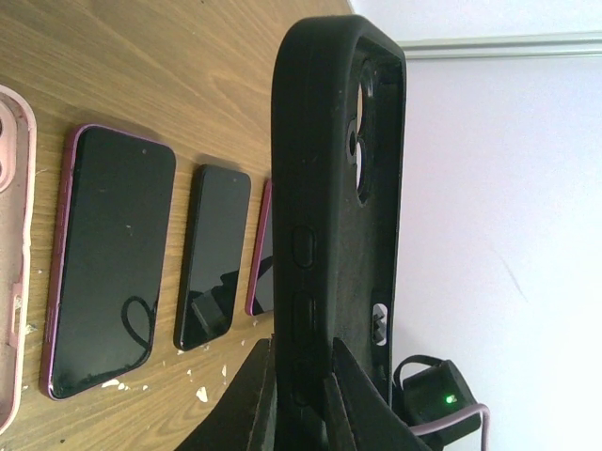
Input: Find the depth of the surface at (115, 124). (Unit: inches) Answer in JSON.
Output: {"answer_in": 8.1}
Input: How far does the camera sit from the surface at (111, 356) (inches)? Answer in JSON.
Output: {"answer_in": 8.5}
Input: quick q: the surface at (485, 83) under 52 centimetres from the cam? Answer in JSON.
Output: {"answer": false}
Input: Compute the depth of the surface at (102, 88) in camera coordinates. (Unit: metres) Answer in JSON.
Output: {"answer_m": 0.196}
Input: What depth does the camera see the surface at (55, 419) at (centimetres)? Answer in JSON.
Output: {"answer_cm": 19.7}
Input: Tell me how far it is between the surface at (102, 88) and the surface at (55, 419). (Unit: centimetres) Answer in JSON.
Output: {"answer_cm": 18.1}
